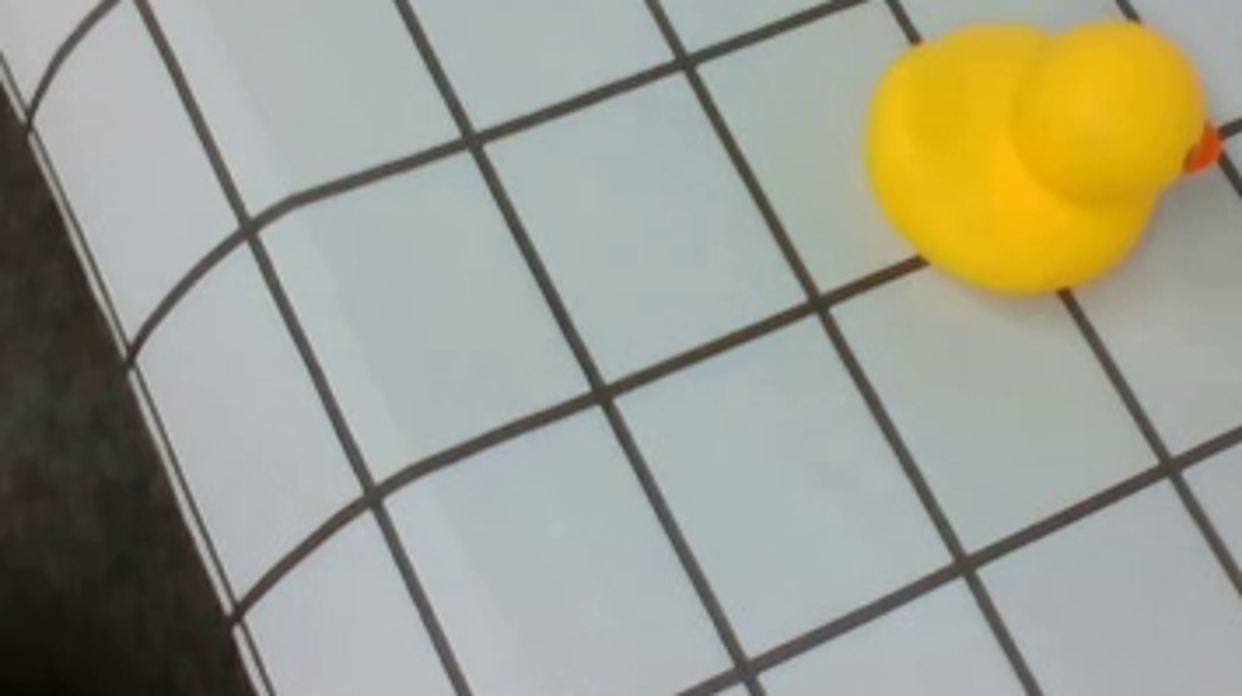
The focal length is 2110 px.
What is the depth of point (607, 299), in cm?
35.7
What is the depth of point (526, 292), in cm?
35.5
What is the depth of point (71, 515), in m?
1.026
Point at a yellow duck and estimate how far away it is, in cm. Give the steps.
Pixel: (1023, 148)
Edges: (869, 163), (1218, 153)
Apparent span = √((1218 − 869)² + (163 − 153)²) = 349 px
Actual span ≈ 6.1 cm
Depth = focal length × actual span ÷ apparent span = 2110 × 6.1 ÷ 349 = 36.9 cm
